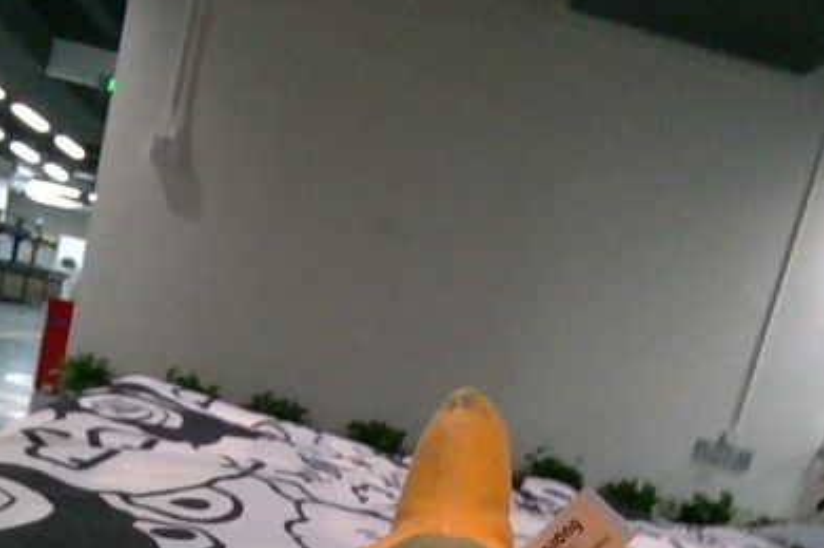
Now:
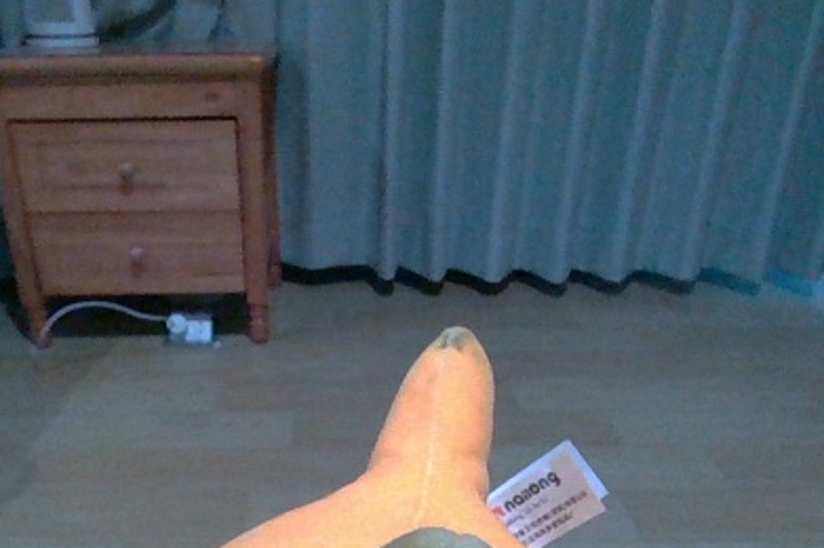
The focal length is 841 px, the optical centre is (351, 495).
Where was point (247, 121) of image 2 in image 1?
hidden
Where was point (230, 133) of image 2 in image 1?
hidden
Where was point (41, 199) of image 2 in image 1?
hidden
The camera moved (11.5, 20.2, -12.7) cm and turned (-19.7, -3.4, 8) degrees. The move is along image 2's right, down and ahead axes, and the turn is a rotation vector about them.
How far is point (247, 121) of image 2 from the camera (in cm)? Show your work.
Match in image 1: hidden, so can't triangulate
Depth ≈ 144.0 cm
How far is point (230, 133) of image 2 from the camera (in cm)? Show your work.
Match in image 1: hidden, so can't triangulate
Depth ≈ 144.8 cm
